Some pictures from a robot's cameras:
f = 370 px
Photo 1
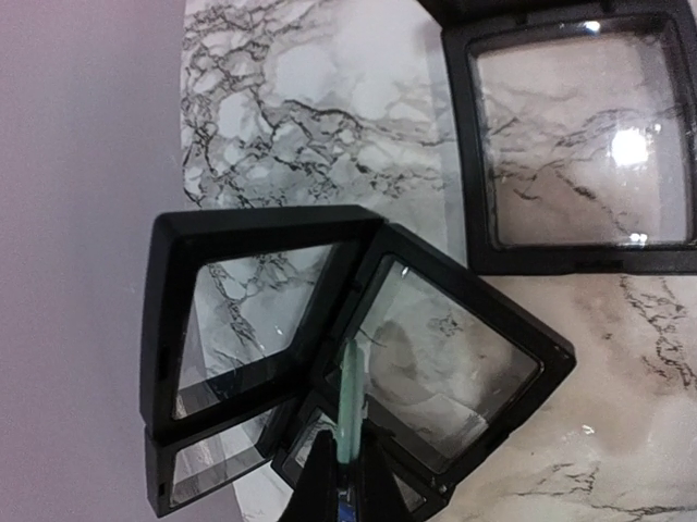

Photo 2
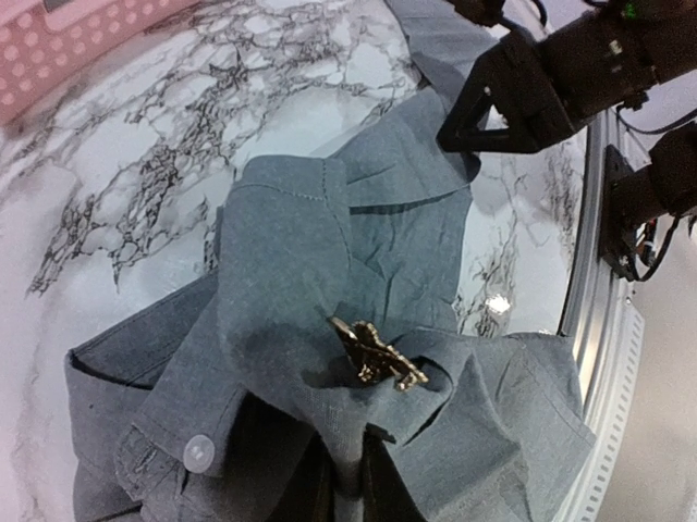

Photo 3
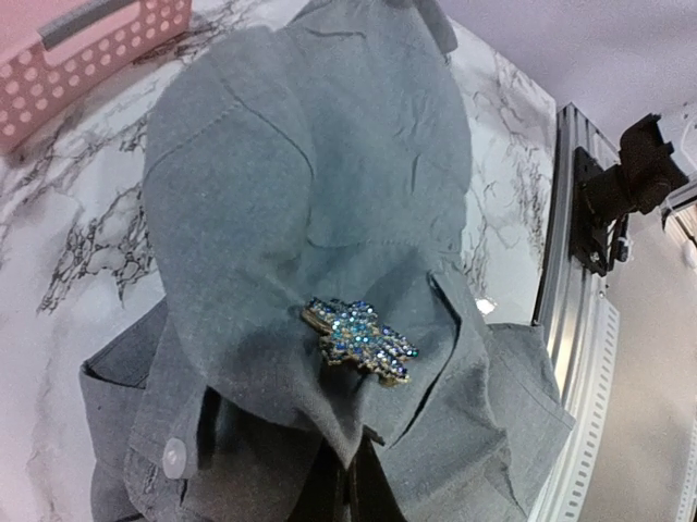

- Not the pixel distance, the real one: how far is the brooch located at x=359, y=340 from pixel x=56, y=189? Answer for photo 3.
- 22.4 cm or so.
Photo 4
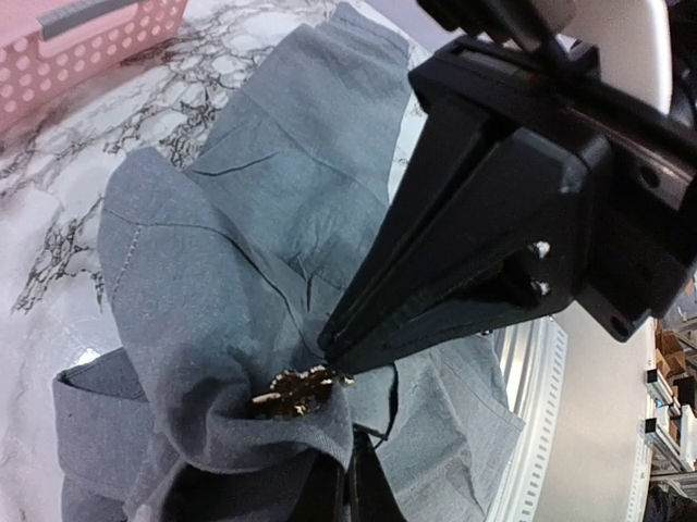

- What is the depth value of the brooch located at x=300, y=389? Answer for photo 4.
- 10.3 cm or so.
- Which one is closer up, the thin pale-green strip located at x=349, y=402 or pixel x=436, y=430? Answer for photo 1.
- I'd say the thin pale-green strip located at x=349, y=402.
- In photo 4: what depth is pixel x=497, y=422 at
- About 30.4 cm.
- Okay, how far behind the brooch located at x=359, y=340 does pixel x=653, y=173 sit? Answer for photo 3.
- Something like 18.5 cm.
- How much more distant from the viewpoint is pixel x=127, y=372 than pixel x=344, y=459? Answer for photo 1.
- Looks like 10.8 cm.
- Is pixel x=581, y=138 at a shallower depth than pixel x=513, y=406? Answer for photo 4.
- yes
